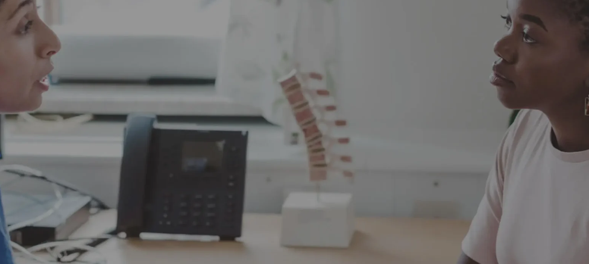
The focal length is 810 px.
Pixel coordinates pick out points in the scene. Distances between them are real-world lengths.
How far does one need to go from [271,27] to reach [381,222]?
20.2 inches

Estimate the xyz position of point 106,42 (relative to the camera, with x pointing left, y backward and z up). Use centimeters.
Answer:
(51, -218, 24)

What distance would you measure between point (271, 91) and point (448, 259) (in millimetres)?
592

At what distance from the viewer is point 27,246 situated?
62.3 inches

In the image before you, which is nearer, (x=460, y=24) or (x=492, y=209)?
(x=492, y=209)

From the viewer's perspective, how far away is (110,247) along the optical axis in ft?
5.23

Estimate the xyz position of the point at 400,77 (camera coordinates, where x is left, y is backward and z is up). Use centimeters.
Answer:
(-26, -201, 13)

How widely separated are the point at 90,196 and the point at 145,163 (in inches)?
9.4

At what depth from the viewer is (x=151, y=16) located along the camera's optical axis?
227 centimetres

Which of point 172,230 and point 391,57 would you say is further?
point 391,57

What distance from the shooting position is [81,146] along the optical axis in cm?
196

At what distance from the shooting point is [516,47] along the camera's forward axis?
1.12 meters

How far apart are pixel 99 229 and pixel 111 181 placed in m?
0.22

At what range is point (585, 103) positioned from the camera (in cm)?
110

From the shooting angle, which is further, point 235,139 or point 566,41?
point 235,139

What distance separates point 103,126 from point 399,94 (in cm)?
77

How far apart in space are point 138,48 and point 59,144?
36 cm

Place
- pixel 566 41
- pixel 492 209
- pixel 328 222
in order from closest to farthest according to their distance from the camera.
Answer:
pixel 566 41 < pixel 492 209 < pixel 328 222

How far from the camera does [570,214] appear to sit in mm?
1105

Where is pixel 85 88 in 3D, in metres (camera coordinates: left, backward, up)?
(0.57, -2.19, 0.12)

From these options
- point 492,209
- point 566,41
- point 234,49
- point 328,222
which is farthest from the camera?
point 234,49

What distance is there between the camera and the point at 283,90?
5.27 ft

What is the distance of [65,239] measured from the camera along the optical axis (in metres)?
1.62
